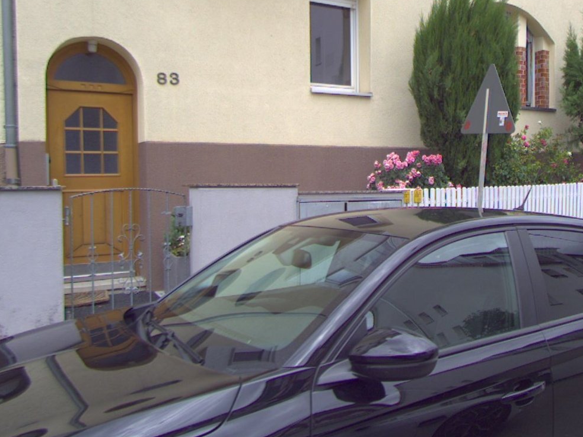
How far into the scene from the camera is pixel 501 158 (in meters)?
7.78

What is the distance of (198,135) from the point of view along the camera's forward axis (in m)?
7.27

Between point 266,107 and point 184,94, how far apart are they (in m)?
1.10

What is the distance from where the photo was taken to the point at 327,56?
32.6ft

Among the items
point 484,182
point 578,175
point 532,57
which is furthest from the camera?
point 532,57

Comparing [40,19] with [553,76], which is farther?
[553,76]

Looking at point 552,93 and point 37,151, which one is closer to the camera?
point 37,151

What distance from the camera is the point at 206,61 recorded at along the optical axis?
7.23 metres

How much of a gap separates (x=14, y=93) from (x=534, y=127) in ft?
26.2

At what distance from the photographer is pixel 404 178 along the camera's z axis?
7485 millimetres

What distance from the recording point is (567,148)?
10.0 m

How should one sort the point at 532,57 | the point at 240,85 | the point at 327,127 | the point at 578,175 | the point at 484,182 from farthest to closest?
the point at 532,57 → the point at 578,175 → the point at 327,127 → the point at 240,85 → the point at 484,182

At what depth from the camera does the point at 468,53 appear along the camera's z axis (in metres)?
7.47

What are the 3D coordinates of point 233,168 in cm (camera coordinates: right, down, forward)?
(-71, -61, 741)

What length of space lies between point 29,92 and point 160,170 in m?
1.55

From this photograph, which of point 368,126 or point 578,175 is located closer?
point 368,126

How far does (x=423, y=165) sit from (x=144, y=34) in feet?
12.6

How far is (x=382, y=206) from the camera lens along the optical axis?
613cm

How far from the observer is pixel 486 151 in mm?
7648

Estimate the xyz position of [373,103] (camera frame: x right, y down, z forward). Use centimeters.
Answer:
(121, -161, 838)

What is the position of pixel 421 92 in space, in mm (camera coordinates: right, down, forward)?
(1790, -1654, 7783)

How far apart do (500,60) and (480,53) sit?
0.28m

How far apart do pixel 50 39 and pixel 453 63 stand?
15.8 feet
